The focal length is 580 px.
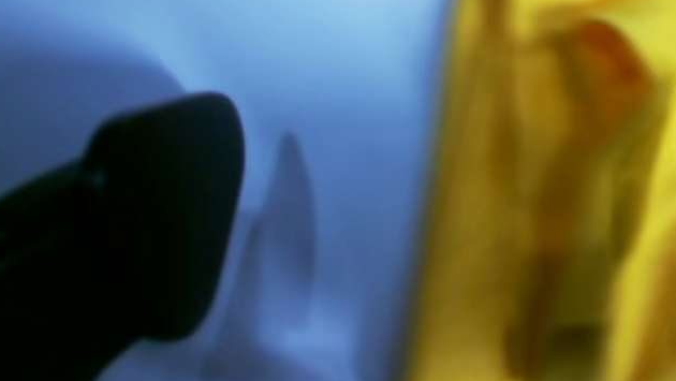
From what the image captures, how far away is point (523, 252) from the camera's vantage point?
147 mm

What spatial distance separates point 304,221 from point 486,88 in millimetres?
61

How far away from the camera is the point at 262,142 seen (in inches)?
6.55

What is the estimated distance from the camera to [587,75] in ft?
0.46

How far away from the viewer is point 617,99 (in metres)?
0.14

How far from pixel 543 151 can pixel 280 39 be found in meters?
0.08

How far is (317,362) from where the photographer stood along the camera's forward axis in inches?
6.58

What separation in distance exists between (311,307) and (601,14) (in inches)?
4.32

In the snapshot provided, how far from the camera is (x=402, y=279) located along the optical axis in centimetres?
15.9

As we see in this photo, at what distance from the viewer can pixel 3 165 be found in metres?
0.18

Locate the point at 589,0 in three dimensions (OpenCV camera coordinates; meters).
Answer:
(0.065, -0.050, 0.140)

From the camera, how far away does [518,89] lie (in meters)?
0.14

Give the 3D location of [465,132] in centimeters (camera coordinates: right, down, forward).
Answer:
(3.4, -1.5, 15.2)

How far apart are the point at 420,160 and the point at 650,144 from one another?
0.197ft

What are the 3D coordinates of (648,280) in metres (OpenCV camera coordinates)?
(0.076, 0.023, 0.134)

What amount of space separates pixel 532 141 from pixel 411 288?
0.167ft

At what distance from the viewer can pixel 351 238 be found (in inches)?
6.39

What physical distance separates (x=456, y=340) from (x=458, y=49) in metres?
0.08
